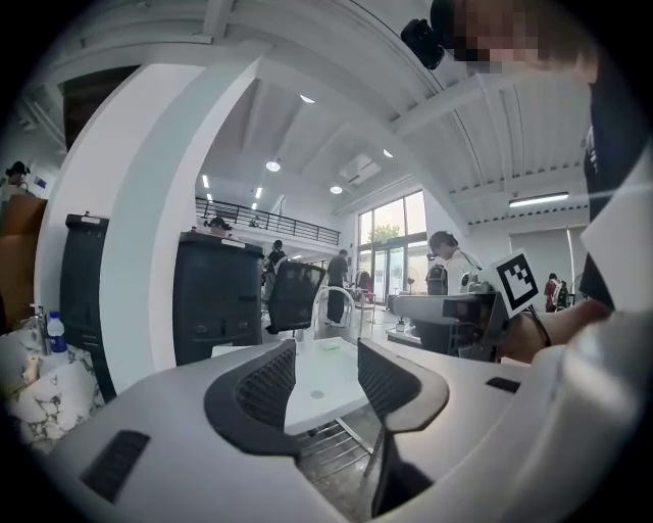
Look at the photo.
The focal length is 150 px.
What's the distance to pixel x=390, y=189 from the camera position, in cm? About 547.4 cm
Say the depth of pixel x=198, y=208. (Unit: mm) About 4679 mm
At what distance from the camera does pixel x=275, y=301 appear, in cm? About 120.3 cm
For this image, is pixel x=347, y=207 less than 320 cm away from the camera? Nope
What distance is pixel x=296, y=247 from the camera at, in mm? About 6701 mm
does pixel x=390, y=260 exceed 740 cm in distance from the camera Nope
